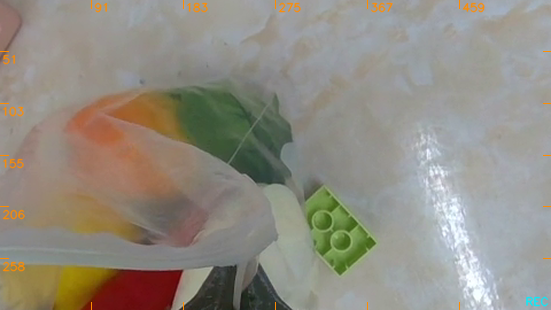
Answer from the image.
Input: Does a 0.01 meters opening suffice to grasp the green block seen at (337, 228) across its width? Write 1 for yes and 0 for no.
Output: 0
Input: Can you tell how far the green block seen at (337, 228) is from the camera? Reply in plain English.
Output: It's roughly 0.302 meters from the lens.
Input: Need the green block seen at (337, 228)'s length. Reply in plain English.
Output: Looks like 0.048 meters.
